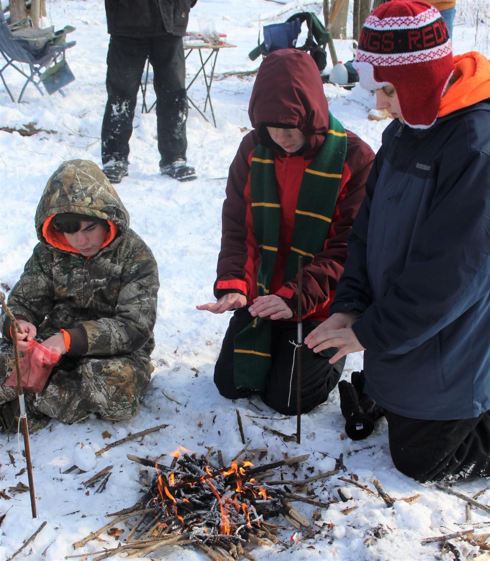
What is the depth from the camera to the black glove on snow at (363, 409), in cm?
287.3
